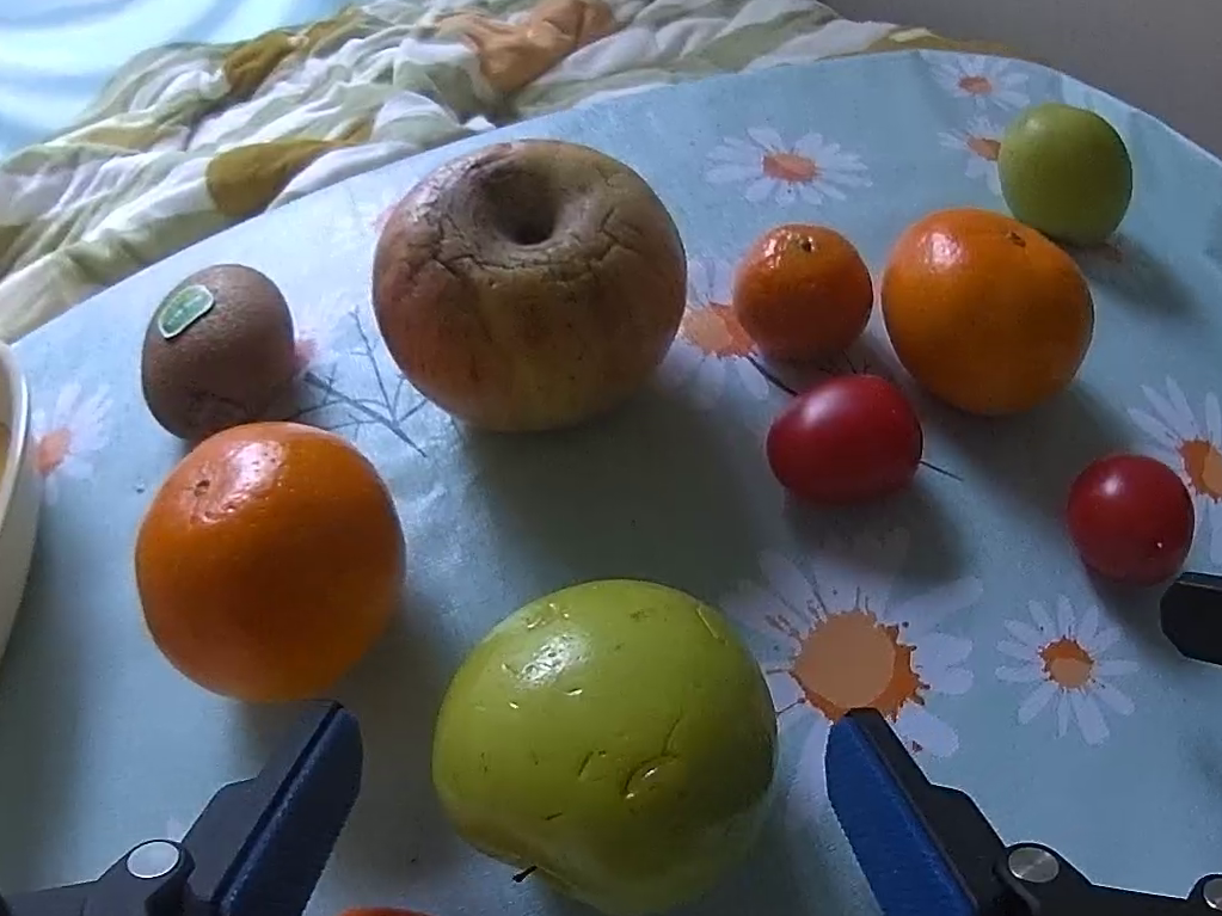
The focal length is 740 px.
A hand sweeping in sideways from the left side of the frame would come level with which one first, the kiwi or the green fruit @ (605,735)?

the kiwi

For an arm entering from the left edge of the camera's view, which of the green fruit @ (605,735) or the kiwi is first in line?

the kiwi

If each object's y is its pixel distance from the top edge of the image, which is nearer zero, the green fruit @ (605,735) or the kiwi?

the kiwi

